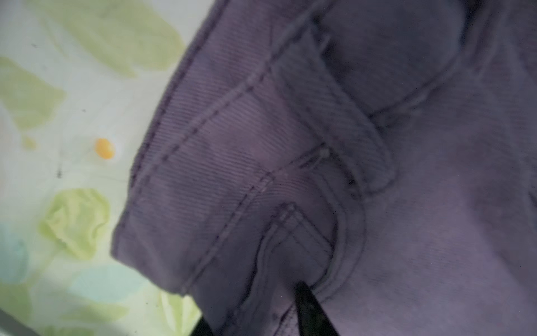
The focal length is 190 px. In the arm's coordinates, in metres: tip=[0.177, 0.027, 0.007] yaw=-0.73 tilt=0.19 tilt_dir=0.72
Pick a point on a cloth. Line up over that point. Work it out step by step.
Cloth: pixel (293, 154)
Spot straight below the gripper: (259, 292)
Offset right in the image ≈ 0.014 m
Offset up in the image ≈ 0.064 m
Image right, in the arm's axes = (cos(yaw), sin(yaw)) = (cos(-0.73), sin(-0.73)) = (0.745, -0.667)
Image up, in the arm's axes = (-sin(yaw), cos(yaw)) = (0.667, 0.745)
Move = offset right × image right + offset up × image up = 0.014 × (0.745, -0.667) + 0.064 × (0.667, 0.745) = (0.053, 0.038) m
New position = tip + move = (0.177, 0.027) + (0.053, 0.038) = (0.230, 0.065) m
Length of the move = √(0.053² + 0.038²) = 0.065 m
Already lined up (within 0.02 m)? 0.065 ≥ 0.02, so no
